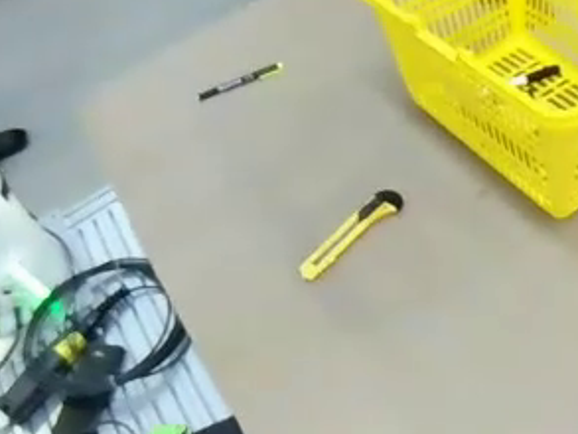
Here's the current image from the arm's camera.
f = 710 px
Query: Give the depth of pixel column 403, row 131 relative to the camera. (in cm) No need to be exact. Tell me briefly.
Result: Roughly 88 centimeters from the viewpoint.
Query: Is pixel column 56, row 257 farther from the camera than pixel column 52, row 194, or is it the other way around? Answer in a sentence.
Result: Pixel column 52, row 194 is further away.
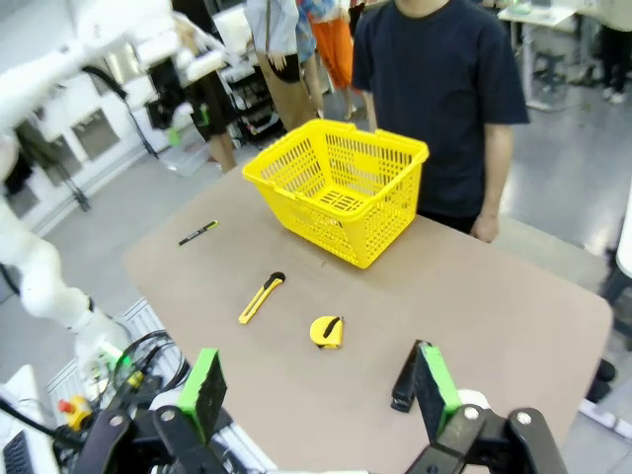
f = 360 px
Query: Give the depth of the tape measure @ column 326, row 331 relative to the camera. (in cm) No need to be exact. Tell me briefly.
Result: Roughly 64 centimeters from the viewpoint.
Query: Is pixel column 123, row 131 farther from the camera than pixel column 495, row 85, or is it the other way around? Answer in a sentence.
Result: Pixel column 123, row 131 is further away.
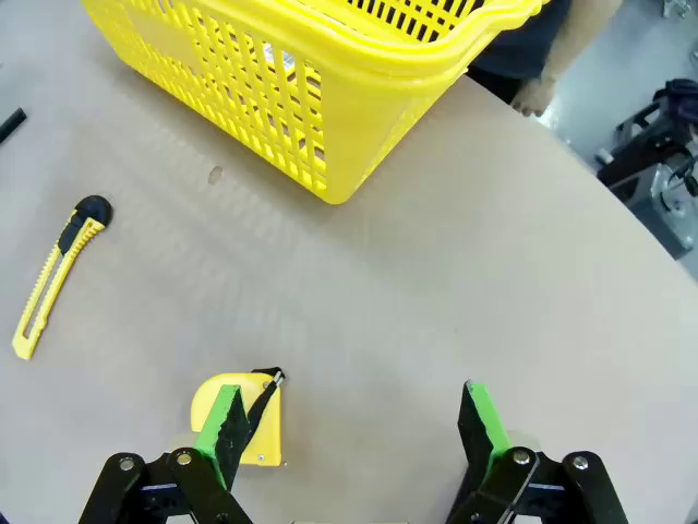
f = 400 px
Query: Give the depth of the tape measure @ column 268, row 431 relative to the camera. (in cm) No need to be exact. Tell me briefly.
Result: Roughly 23 centimeters from the viewpoint.
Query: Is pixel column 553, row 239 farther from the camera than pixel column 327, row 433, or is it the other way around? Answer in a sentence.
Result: Pixel column 553, row 239 is further away.
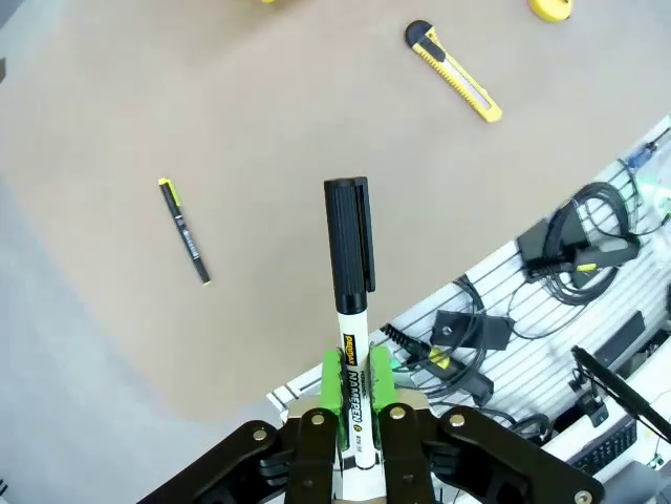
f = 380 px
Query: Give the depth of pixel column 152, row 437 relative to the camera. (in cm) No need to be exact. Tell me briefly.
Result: Roughly 149 centimeters from the viewpoint.
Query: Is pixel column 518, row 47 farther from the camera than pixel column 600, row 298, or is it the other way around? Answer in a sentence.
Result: Pixel column 600, row 298 is further away.
